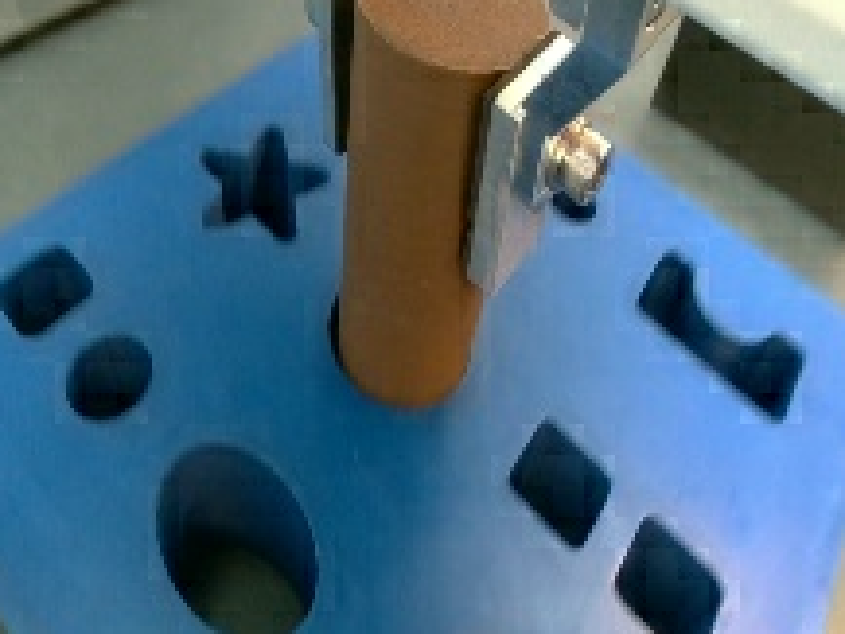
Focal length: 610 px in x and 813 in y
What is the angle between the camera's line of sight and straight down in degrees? Approx. 40 degrees.
